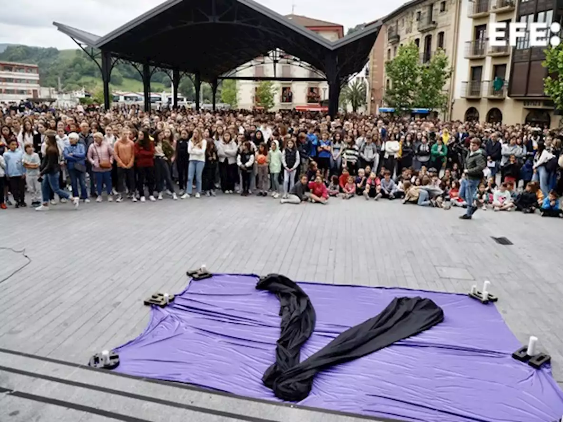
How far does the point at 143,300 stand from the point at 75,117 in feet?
41.8

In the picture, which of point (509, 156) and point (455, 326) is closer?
point (455, 326)

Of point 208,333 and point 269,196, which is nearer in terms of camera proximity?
point 208,333

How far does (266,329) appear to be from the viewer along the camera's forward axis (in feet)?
16.5

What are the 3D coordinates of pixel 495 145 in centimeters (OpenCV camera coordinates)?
(604, -186, 1302)

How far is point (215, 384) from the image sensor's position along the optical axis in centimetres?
401

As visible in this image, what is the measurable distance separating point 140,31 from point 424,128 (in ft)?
41.9

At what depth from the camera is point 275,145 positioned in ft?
38.9

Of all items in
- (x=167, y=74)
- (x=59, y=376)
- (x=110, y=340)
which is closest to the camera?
(x=59, y=376)

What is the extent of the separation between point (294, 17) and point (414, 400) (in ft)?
250

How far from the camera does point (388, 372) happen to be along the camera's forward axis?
425 centimetres

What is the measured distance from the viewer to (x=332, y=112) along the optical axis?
21.2 m

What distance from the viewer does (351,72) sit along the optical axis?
31289 mm

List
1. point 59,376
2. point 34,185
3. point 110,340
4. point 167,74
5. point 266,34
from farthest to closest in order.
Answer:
point 167,74
point 266,34
point 34,185
point 110,340
point 59,376

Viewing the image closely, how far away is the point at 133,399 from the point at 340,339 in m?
2.08

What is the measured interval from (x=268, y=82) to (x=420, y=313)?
2351 inches

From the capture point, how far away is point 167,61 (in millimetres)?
28395

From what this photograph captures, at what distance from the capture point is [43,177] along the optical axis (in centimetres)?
1001

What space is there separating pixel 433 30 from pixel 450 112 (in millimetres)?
7798

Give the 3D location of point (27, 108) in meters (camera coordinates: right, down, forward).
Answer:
(-17.51, -7.06, 31.69)

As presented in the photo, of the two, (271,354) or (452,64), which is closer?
(271,354)

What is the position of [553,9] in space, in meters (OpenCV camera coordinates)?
(15.13, -11.25, 25.68)

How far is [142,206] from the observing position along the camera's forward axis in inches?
421
